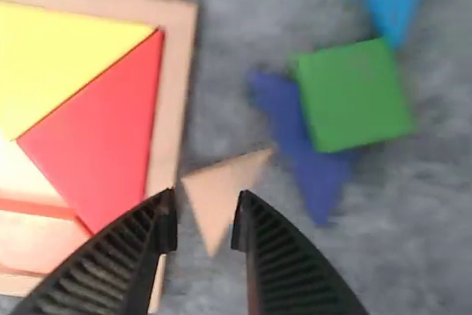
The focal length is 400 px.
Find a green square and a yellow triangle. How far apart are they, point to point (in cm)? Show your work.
Green square: at (354, 103), depth ~ 13.7 cm
Yellow triangle: at (21, 57), depth ~ 14.6 cm
Difference across the image ~ 11.9 cm
Depth difference = 14.6 - 13.7 = 0.9 cm
Straight-line distance = sqrt(difference across the image**2 + depth difference**2) = sqrt(11.9**2 + 0.9**2) = 11.9 cm
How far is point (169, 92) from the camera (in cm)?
14.7
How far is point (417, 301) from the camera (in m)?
0.168
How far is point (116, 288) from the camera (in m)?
0.087
